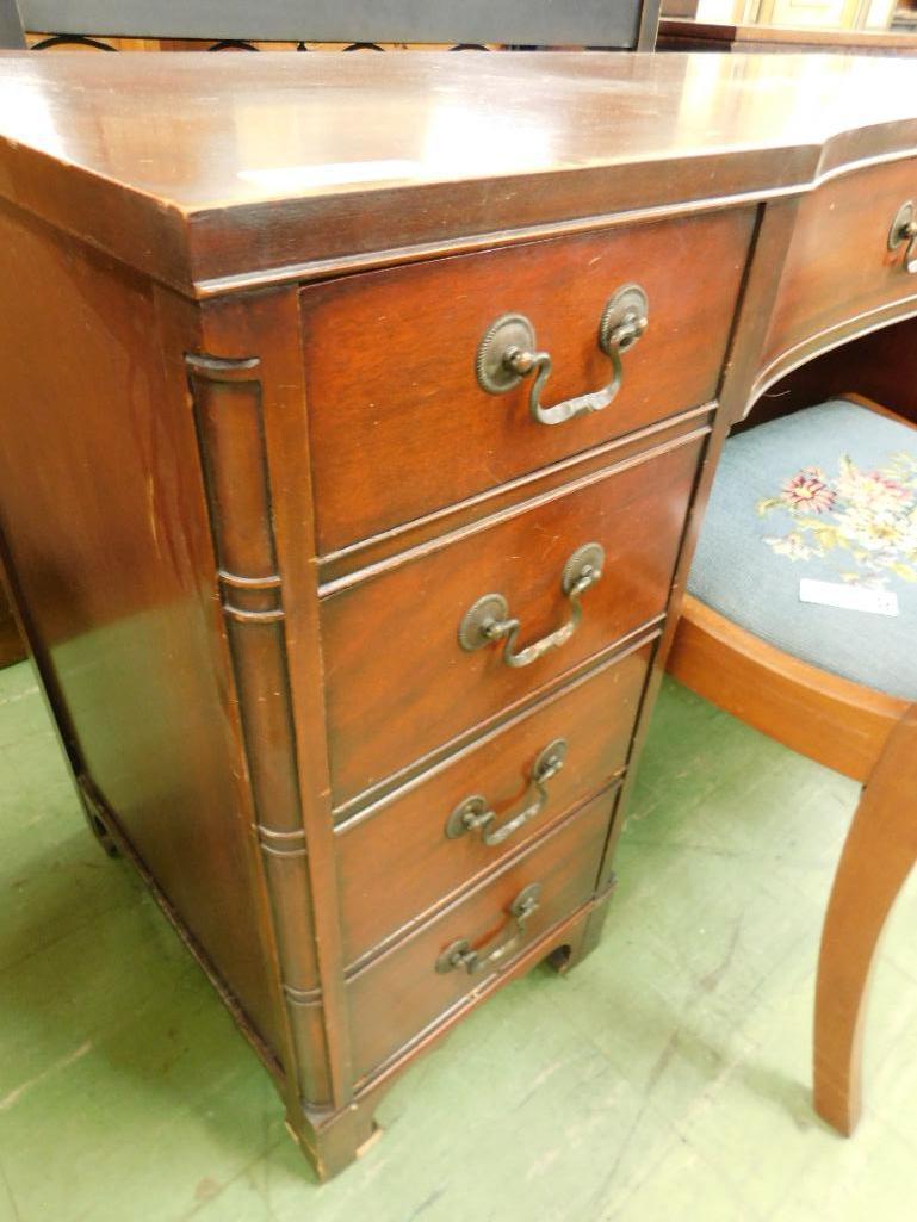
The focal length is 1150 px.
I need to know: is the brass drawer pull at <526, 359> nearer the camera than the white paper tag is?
yes

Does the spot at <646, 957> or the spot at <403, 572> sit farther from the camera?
the spot at <646, 957>

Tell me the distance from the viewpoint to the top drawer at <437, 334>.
approx. 55.4 centimetres

